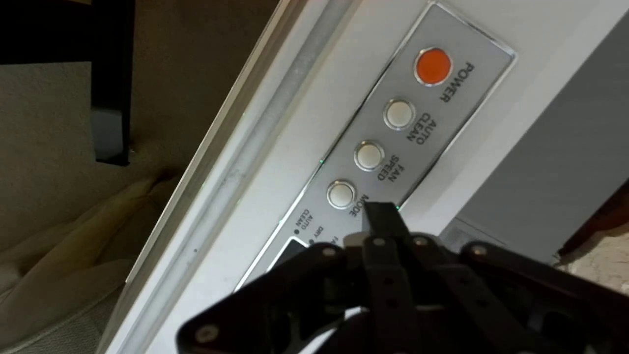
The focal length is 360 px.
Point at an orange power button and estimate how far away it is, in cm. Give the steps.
Position in the image: (432, 66)
Edges: (413, 66), (452, 66)
Size in the image = 452 - 413 = 39 px
True size ≈ 1.8 cm
Distance = focal length · true size / size in the image = 360 · 1.8 / 39 = 16.6 cm
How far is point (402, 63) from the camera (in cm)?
17.1
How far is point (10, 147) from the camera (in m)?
1.021
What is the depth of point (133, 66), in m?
0.948
